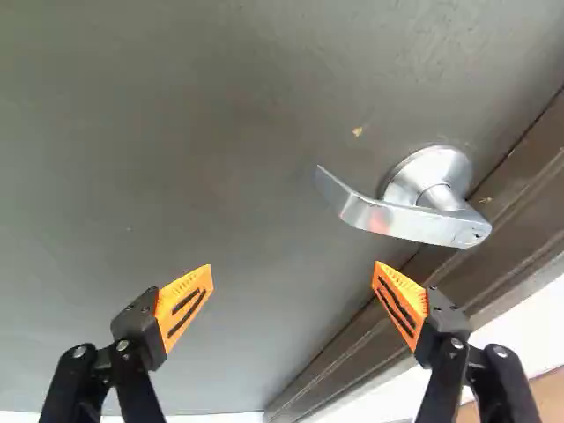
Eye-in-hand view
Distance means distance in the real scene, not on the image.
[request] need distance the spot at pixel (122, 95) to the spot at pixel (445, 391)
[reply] approximately 23.9 cm
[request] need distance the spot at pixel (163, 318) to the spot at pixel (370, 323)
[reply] approximately 31.5 cm
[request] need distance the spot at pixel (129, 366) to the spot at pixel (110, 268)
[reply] approximately 19.1 cm
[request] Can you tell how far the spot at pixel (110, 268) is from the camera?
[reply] approximately 23.4 cm
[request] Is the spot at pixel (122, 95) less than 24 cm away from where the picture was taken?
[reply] yes
